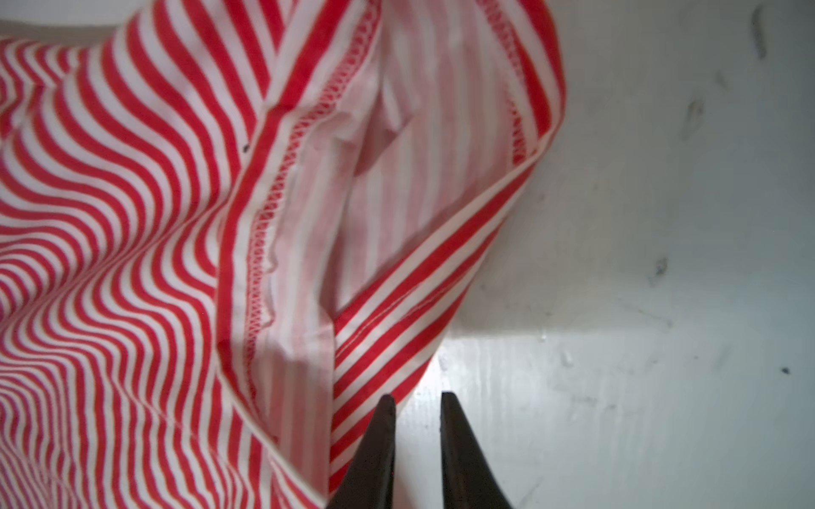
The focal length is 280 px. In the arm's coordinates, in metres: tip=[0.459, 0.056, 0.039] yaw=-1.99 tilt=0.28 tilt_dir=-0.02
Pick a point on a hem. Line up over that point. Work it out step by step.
Hem: at (397, 309)
Spot straight below the gripper: (418, 375)
Error right in the picture: about -0.008 m
Error up in the picture: about 0.026 m
Picture right, in the arm's axes = (cos(yaw), sin(yaw)) = (cos(-1.99), sin(-1.99)) = (-0.407, -0.913)
Picture up, in the arm's axes = (-sin(yaw), cos(yaw)) = (0.913, -0.407)
Move = error right * picture right + error up * picture up = -0.008 * (-0.407, -0.913) + 0.026 * (0.913, -0.407) = (0.027, -0.003) m
Target = tip + move = (0.459, 0.056) + (0.027, -0.003) = (0.486, 0.053) m
Length of the move = sqrt(0.027^2 + (-0.003)^2) = 0.027 m
Already lined up (within 0.02 m)? 0.027 >= 0.02, so no
